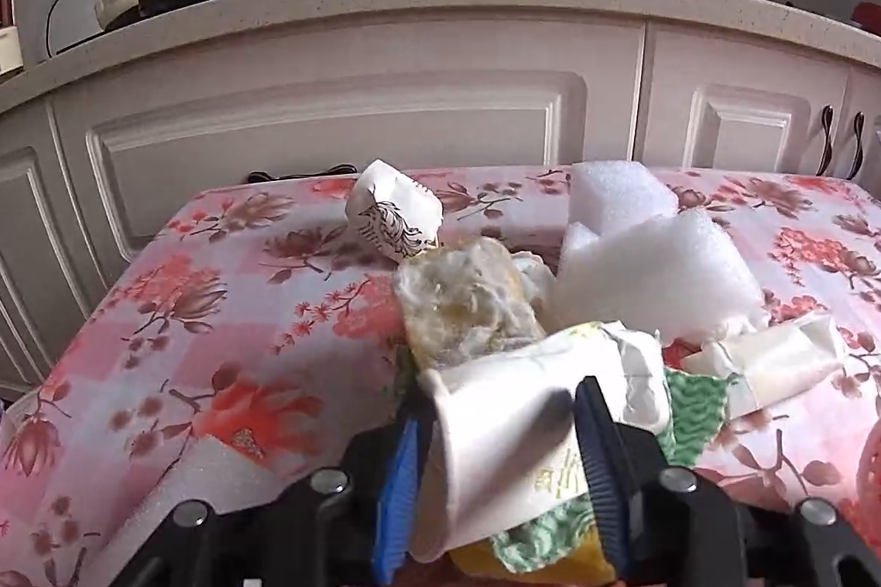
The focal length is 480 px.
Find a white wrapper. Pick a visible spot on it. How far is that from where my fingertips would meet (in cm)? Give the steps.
Where the fingertips would meet: at (504, 399), depth ≈ 13.1 cm
White wrapper: at (392, 210), depth ≈ 30.7 cm
Forward = object depth − fingertip depth = 30.7 − 13.1 = 17.6 cm
Right of the fingertips ≈ -7.4 cm
Down from the fingertips ≈ -7.7 cm
Straight-line distance = √(forward² + right² + down²) = √(17.6² + (-7.4)² + (-7.7)²) = 20.6 cm
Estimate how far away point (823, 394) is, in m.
0.217
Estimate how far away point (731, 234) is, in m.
0.366
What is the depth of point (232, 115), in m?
0.436
